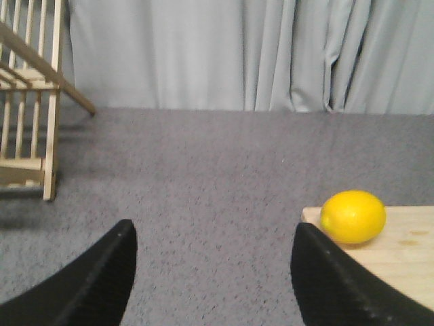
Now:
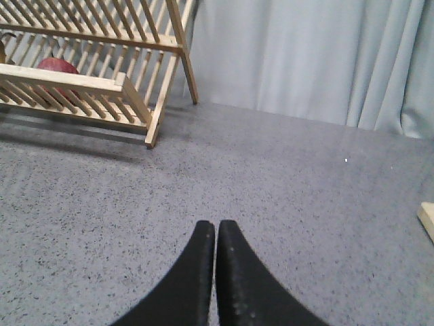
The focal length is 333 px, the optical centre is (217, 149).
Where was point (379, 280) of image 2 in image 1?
[269, 305]
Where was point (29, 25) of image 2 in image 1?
out of view
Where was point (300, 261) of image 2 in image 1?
[206, 308]
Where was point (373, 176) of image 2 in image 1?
[267, 177]
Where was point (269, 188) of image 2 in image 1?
[176, 222]
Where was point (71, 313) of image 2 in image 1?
out of view
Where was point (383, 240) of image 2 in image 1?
[273, 258]
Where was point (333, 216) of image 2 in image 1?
[233, 242]
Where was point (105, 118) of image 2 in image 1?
out of view
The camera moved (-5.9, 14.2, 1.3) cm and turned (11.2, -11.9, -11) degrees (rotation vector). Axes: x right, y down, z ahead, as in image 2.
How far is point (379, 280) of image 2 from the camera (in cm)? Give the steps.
Same point in image 1: (269, 305)
Lens distortion: small
Corrected for the turn = (269, 305) rotated by (-11.2, 11.9, 11) degrees = (311, 421)
Parallax in y = 421 - 280 = 141 px
Pixels from centre = 421 - 149 = 272 px
Depth = (focal length × move down - pixels from centre × move ahead) / parallax = (333 × 14.2 - 272 × 1.3) / 141 = (4728.6 - 353.6) / 141 = 4375 / 141 = 31.0 cm
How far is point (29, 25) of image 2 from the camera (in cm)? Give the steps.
Same point in image 1: out of view, so can't triangulate
Estimated depth ≈ 57.4 cm
